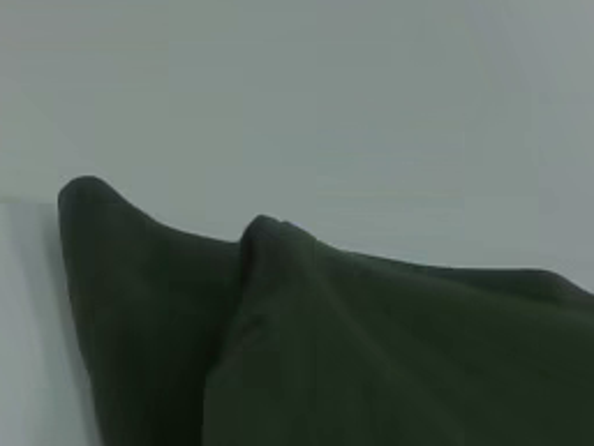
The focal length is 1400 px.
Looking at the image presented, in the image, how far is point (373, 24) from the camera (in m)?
0.517

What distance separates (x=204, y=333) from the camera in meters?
0.330

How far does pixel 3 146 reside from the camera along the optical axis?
365 millimetres

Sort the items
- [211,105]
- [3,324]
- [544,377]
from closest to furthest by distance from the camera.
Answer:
1. [3,324]
2. [544,377]
3. [211,105]

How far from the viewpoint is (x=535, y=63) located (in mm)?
542

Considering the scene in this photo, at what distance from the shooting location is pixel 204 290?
34.4cm

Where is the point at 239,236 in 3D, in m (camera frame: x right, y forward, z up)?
(-0.015, 0.370, -0.004)

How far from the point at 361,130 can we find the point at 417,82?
0.051 meters

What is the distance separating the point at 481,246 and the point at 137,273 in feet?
0.390

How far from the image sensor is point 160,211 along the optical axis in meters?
0.367

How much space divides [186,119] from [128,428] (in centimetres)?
14.0

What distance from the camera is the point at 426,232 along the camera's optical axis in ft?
1.347

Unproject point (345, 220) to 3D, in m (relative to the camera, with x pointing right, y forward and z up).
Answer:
(0.013, 0.398, 0.001)

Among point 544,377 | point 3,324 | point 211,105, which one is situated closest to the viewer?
point 3,324

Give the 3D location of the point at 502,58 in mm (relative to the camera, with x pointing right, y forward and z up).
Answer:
(74, 533, 59)

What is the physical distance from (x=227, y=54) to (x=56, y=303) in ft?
0.511

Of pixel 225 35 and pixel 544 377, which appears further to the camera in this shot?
pixel 225 35

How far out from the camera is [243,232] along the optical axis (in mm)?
373

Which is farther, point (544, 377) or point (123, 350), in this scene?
point (544, 377)

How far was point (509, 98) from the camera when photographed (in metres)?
0.508

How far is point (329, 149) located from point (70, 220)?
0.355ft

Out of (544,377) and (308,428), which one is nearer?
(308,428)

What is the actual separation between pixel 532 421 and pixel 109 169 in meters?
0.127
